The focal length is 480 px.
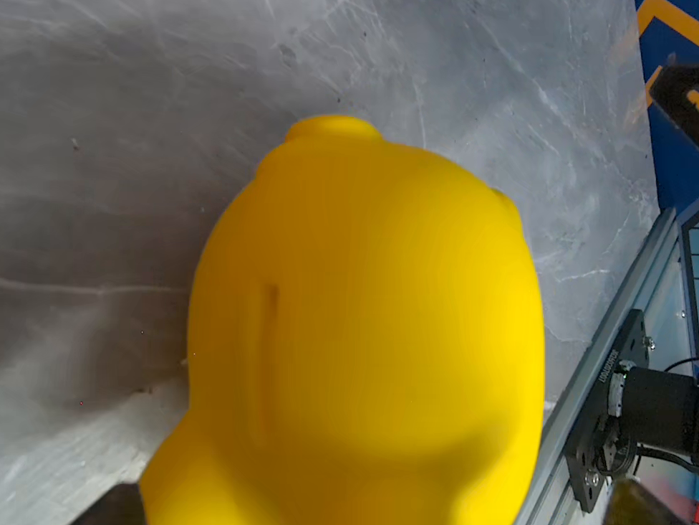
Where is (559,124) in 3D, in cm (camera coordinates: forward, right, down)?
(36.2, 16.5, -10.2)

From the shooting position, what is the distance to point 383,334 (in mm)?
97

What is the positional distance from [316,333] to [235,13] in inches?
4.89

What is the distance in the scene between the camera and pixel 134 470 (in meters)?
0.154

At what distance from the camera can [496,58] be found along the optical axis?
0.294 m

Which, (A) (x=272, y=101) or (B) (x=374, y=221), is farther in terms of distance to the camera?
(A) (x=272, y=101)

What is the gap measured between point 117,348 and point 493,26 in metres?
0.266

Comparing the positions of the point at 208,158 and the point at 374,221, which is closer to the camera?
the point at 374,221

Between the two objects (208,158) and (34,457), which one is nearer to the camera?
(34,457)

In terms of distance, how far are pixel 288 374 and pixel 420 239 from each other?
3.7 centimetres

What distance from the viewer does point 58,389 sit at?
0.139m

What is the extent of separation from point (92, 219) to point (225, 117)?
54mm

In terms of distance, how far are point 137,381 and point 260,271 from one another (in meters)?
0.073

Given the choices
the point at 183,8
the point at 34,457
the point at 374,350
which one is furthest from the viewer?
the point at 183,8

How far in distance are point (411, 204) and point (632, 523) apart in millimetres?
71

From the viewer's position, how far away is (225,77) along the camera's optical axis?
168 millimetres

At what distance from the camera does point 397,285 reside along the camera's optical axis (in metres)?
0.099

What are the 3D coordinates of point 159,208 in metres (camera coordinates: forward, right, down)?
(0.155, -0.059, -0.016)

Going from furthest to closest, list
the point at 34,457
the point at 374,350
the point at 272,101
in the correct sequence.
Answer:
the point at 272,101, the point at 34,457, the point at 374,350

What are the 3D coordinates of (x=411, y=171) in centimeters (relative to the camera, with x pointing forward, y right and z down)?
(11.0, 1.4, -2.0)

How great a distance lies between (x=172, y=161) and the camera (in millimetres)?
157

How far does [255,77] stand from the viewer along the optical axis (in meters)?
0.176

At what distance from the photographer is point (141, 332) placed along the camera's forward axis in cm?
15.3
